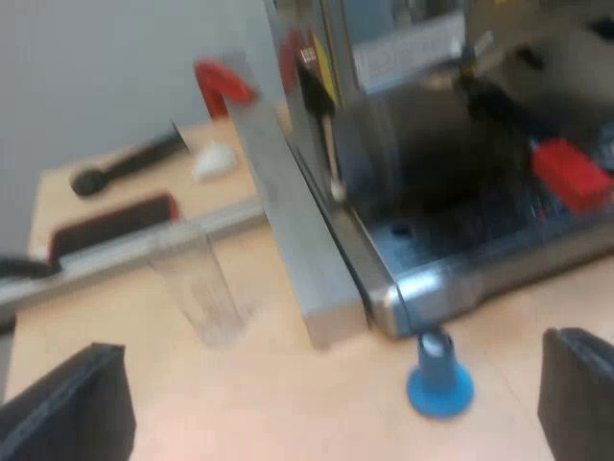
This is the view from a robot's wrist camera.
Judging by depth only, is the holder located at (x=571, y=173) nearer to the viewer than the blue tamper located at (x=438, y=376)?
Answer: yes
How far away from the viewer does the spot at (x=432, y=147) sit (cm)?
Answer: 54.0 centimeters
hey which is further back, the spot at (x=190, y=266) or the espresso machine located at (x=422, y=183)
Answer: the espresso machine located at (x=422, y=183)
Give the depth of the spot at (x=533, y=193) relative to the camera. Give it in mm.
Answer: 513 millimeters
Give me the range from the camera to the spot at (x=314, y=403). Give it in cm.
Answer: 47.1 centimeters
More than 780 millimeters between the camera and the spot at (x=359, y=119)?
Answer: no
